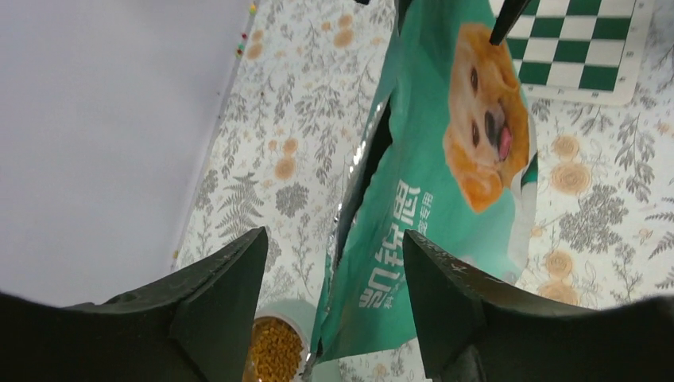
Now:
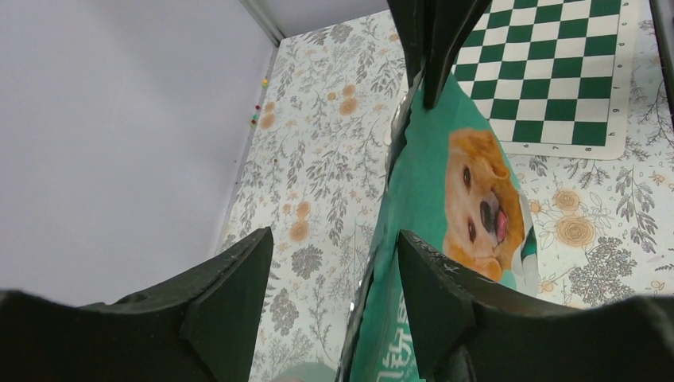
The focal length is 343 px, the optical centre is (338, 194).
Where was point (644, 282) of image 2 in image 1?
[633, 230]
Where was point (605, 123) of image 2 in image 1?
[616, 68]
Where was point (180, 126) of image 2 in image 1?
[157, 46]
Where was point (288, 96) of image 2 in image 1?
[278, 24]
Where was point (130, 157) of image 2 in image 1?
[100, 76]
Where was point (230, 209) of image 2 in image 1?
[212, 144]
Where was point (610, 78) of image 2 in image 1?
[628, 19]
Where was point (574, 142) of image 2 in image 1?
[581, 86]
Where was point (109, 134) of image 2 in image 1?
[73, 44]
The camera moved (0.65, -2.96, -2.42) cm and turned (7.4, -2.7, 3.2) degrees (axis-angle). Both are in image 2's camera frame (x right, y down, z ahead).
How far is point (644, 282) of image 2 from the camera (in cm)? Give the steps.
Same point in image 1: (633, 230)
Lens distortion: small
Without the rotation = (633, 230) rotated by (-7.4, 2.7, -3.2) degrees = (672, 260)
Parallax in x = 672 − 644 = 28 px
Pixels from centre = 672 − 338 = 334 px
Depth = (focal length × move right − pixels from centre × move ahead) ÷ parallax = (343 × 0.65 − 334 × (-2.42)) ÷ 28 = (222.95 − (-808.28)) ÷ 28 = 1031.23 ÷ 28 = 36.8 cm
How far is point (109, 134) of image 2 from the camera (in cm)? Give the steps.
Same point in image 1: (73, 44)
Lens distortion: small
Without the rotation = (73, 44) rotated by (-7.4, 2.7, -3.2) degrees = (102, 111)
Parallax in y = 111 − 134 = -23 px
Pixels from centre = 111 − 194 = -83 px
Depth = (focal length × move down − pixels from centre × move ahead) ÷ parallax = (343 × (-2.96) − (-83) × (-2.42)) ÷ (-23) = (-1015.28 − 200.86) ÷ (-23) = -1216.14 ÷ (-23) = 52.9 cm
